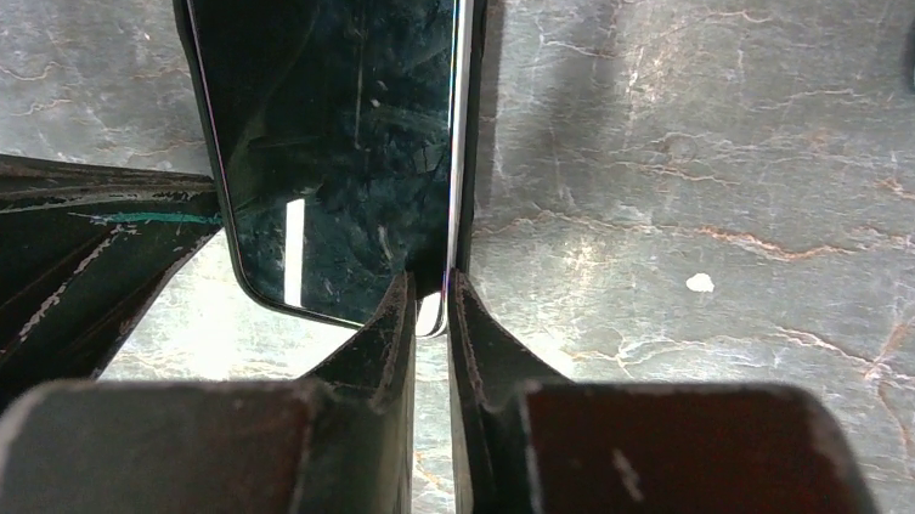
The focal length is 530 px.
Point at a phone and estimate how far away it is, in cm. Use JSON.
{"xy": [332, 16], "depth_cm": 12.8}
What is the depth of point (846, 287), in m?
0.139
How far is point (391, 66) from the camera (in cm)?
13.0
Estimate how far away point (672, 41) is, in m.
0.121
